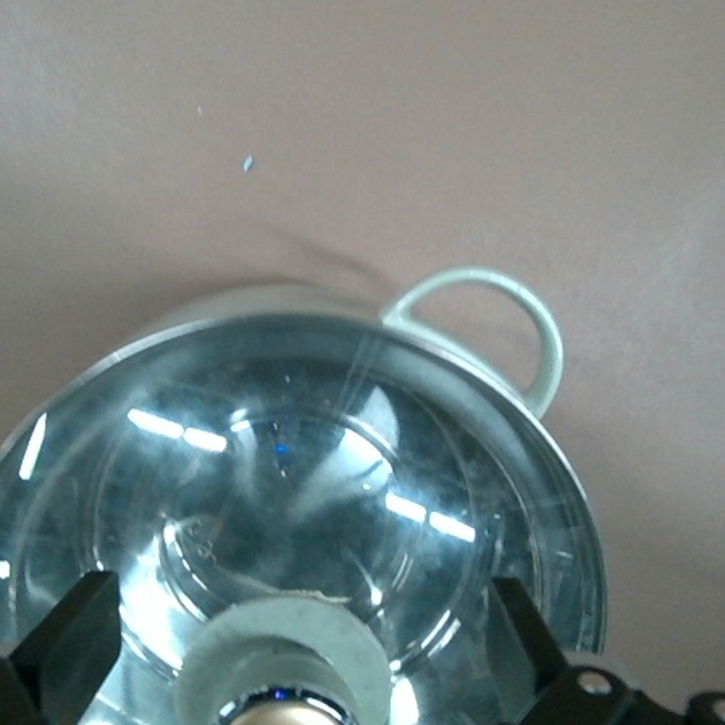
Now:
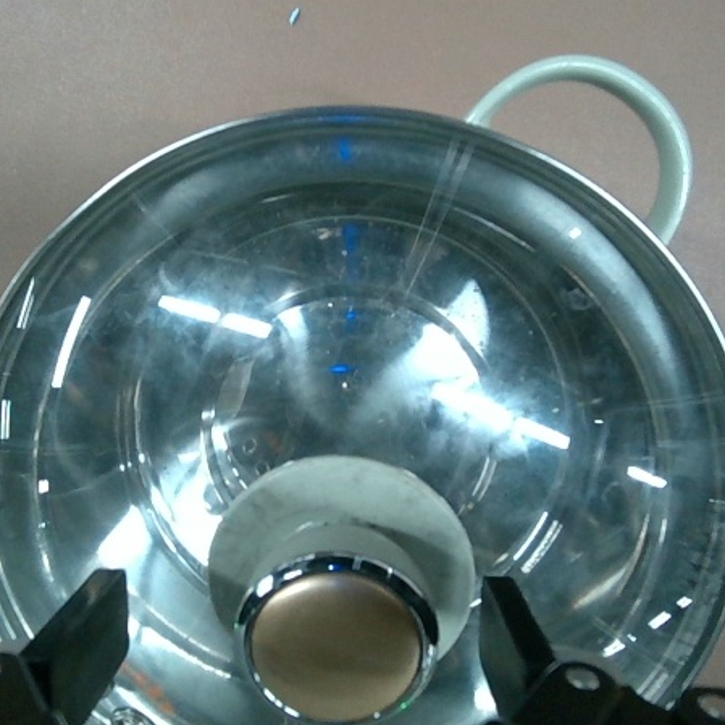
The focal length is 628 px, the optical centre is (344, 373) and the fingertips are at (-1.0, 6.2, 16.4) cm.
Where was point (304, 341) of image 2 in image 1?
[251, 453]
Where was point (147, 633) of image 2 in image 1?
[97, 721]
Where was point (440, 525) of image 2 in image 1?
[364, 647]
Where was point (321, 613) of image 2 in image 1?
out of view
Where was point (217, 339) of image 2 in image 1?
[177, 453]
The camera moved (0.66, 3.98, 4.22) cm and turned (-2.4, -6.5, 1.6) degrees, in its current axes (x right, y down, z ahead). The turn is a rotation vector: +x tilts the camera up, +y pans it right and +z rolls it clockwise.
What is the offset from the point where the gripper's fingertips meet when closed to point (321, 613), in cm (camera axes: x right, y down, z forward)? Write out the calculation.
In image 1: out of view, so can't triangulate
Depth by eye ≈ 12.9 cm
Right of the camera = (x − centre x) × depth ÷ focal length = (321 − 344) × 12.9 ÷ 628 = -0.5 cm
Down from the camera = (y − centre y) × depth ÷ focal length = (613 − 373) × 12.9 ÷ 628 = 4.9 cm
From the fingertips = (right, down, depth) − fingertips = (-0.5, 4.9, 12.9) − (-1.0, 6.2, 16.4) = (0.5, -1.3, -3.5) cm
Would closing now pinch that exact spot? maybe
